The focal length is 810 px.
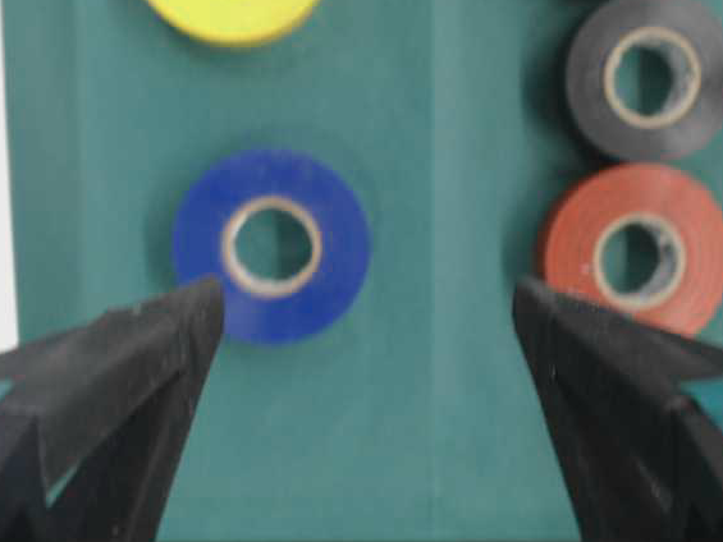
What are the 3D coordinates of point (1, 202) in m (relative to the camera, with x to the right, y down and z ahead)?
(-0.124, -0.024, 0.279)

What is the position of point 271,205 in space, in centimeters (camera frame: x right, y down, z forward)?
(-3.4, -2.5, 31.1)

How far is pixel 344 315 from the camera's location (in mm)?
331

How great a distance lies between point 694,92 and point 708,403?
0.25m

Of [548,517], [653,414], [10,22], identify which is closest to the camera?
[653,414]

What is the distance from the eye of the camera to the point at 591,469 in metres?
0.13

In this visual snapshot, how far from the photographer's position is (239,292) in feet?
1.02

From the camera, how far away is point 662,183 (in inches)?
12.39

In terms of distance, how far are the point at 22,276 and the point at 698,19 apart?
0.28m

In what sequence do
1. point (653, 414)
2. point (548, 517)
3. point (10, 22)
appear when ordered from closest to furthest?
point (653, 414) → point (10, 22) → point (548, 517)

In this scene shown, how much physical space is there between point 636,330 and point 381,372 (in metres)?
0.22

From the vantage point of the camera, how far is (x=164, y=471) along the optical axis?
0.14 metres

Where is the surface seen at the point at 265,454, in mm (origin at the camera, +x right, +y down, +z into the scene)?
(-39, 75, 334)

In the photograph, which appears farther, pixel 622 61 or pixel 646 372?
pixel 622 61

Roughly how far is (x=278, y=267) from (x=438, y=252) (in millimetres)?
65

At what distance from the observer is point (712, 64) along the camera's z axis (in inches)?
12.28

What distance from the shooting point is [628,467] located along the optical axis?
128 mm

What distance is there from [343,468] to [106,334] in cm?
22.5

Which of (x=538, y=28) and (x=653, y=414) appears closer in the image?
(x=653, y=414)

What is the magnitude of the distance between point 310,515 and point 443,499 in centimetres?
5.6

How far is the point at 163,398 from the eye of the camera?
5.57 inches

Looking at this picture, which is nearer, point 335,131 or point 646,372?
point 646,372

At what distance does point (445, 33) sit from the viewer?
0.32 metres
